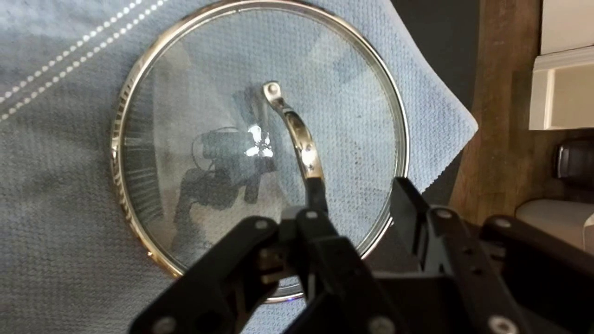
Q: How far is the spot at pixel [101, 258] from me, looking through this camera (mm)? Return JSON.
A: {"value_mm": 254}
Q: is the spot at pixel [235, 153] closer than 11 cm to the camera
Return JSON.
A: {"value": false}
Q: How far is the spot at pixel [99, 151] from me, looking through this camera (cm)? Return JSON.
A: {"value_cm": 24.7}
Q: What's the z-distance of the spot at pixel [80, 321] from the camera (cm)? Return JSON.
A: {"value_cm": 25.3}
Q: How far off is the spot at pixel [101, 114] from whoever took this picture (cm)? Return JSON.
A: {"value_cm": 24.5}
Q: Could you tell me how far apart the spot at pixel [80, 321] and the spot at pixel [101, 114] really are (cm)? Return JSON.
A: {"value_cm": 15.4}
